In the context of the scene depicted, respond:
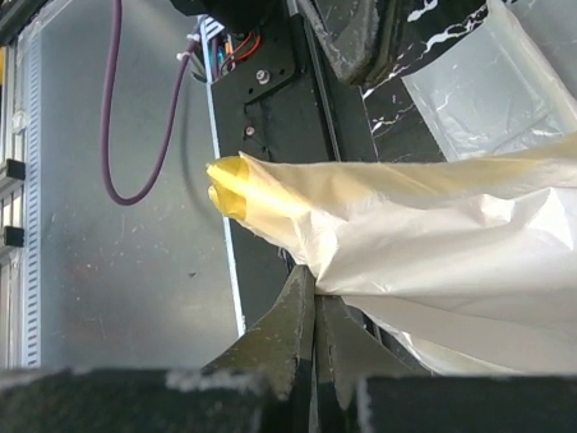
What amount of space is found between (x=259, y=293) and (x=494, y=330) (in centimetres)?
32.8

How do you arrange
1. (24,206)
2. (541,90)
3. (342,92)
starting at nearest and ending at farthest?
(541,90), (342,92), (24,206)

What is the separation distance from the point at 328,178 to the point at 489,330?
63 mm

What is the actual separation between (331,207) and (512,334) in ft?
0.217

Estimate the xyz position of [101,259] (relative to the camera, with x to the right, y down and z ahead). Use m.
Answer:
(-0.223, 0.052, 0.610)

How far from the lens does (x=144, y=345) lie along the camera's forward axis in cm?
53.2

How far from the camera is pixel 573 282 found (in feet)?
0.361

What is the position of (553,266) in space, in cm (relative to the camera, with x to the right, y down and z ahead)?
(6.0, 1.1, 10.9)

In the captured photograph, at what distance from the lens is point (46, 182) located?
72.8 centimetres

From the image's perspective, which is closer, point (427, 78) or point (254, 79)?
point (427, 78)

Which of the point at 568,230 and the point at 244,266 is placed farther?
the point at 244,266

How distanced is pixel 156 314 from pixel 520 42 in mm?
422

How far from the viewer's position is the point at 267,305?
0.442m

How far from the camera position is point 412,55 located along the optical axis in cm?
40.9

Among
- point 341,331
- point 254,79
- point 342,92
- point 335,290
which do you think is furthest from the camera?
point 254,79

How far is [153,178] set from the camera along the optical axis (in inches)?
21.23

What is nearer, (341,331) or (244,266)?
(341,331)

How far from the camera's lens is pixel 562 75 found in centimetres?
33.4

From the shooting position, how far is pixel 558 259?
109mm

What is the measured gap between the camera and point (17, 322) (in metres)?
0.701

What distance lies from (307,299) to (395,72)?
1.113ft

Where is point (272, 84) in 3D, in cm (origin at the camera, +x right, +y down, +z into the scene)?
(-1.5, -12.6, 48.5)

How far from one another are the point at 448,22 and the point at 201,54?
0.292m
